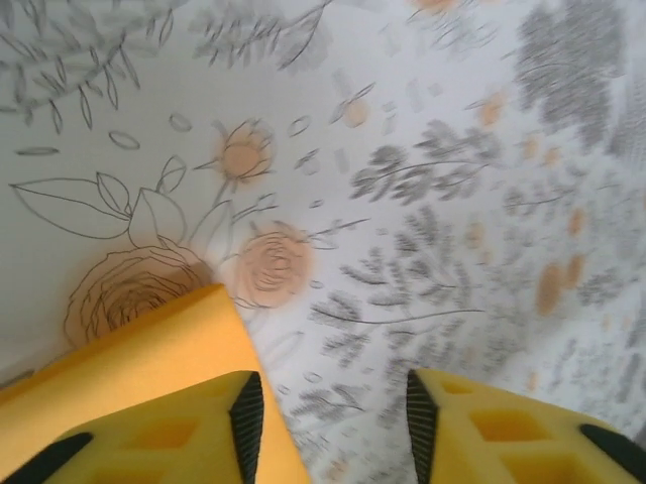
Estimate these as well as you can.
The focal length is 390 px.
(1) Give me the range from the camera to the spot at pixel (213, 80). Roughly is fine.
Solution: That's 11 centimeters.
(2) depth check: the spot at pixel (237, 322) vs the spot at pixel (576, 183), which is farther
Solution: The spot at pixel (576, 183) sits farther back.
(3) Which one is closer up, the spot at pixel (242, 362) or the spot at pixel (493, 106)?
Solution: The spot at pixel (242, 362) is closest.
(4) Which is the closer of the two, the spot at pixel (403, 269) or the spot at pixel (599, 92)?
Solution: The spot at pixel (403, 269), I think.
